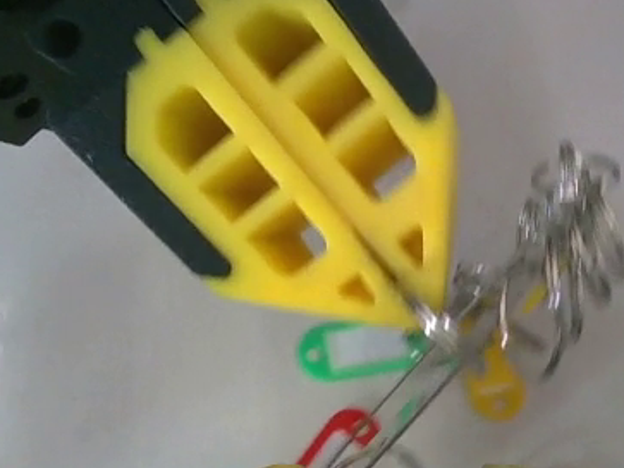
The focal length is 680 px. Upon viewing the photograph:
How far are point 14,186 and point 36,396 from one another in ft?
0.286

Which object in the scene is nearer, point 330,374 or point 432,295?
point 432,295

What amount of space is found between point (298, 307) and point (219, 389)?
0.466ft

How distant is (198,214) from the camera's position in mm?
113

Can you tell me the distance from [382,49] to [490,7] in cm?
27.9

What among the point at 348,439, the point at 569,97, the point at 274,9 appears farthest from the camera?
the point at 569,97

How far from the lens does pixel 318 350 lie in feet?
0.843

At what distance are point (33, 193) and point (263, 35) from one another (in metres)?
0.201

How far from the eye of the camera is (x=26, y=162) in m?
0.287

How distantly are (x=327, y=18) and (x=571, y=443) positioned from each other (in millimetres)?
206

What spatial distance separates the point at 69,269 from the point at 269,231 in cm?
17.3

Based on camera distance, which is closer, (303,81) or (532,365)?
(303,81)

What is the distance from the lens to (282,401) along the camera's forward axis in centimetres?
24.7

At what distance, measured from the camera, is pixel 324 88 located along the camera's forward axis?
0.356 feet

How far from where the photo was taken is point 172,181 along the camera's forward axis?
112 millimetres

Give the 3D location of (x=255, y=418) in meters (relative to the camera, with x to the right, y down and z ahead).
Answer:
(-0.020, 0.066, 0.243)

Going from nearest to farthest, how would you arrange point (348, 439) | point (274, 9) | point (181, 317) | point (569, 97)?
1. point (274, 9)
2. point (348, 439)
3. point (181, 317)
4. point (569, 97)

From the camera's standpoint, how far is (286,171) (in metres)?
0.109

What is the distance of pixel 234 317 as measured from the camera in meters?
0.261

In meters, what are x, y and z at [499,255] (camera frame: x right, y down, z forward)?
(0.080, 0.009, 0.283)

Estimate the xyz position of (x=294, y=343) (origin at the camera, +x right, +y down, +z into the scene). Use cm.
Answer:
(-0.6, 4.2, 25.8)

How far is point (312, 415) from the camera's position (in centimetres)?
24.5

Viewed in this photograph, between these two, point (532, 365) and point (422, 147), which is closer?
point (422, 147)
